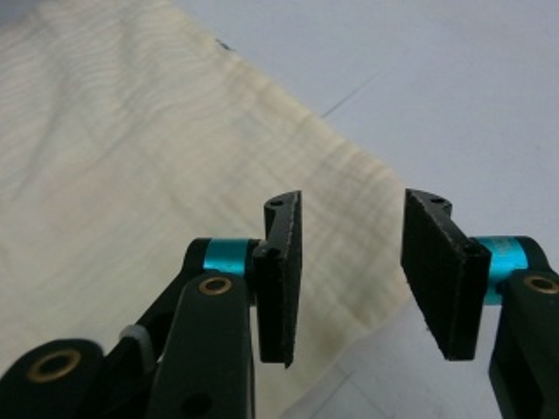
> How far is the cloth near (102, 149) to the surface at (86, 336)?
I get 9.2 centimetres.
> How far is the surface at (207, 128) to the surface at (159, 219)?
I get 5.3 centimetres.
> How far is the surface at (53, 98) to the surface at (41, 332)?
I get 13.0 centimetres.
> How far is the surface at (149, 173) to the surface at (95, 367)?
I get 14.2 centimetres.
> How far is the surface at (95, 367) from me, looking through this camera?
It's 5.6 centimetres away.
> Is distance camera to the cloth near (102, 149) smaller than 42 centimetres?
yes
